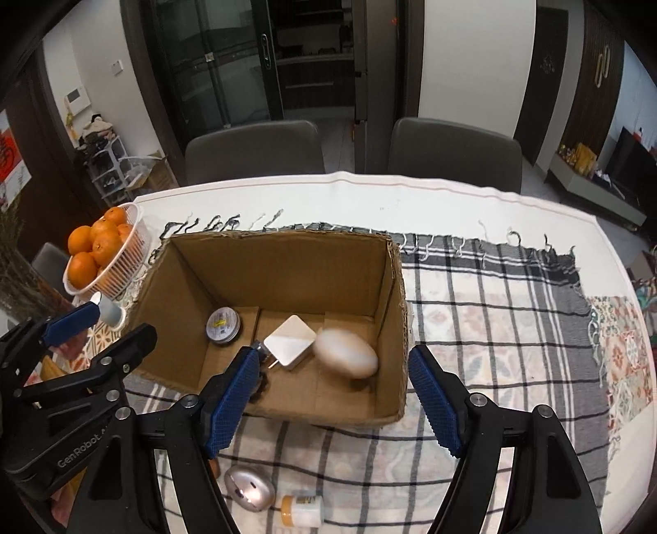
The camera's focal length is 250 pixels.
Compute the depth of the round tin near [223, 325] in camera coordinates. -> approx. 29.9 cm
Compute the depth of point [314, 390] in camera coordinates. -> approx. 27.6 cm
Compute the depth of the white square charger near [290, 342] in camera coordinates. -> approx. 28.6 cm
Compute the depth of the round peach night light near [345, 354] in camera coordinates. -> approx. 25.3 cm
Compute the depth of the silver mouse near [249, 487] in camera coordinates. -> approx. 19.2 cm
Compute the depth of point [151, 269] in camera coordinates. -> approx. 20.4 cm
